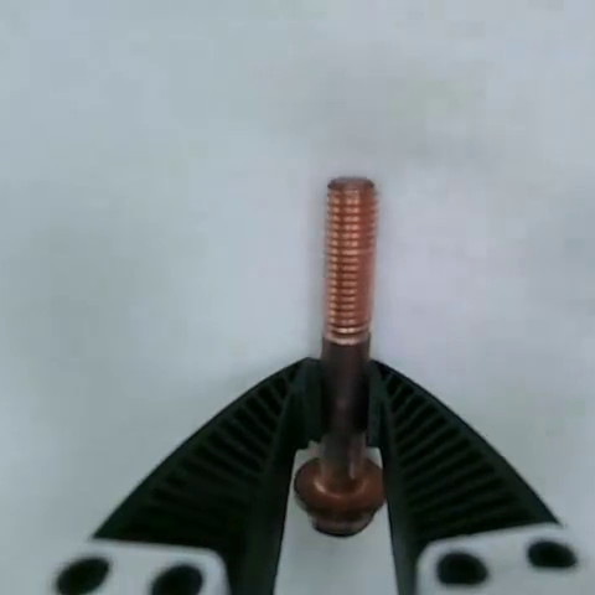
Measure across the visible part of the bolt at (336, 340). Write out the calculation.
Actual size ≈ 7.9 cm
Opposite edges: (333, 180), (340, 536)
Apparent size = √((340 − 333)² + (536 − 180)²) = 356 px
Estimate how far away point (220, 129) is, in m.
0.110
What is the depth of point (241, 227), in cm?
11.7
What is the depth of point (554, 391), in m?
0.123
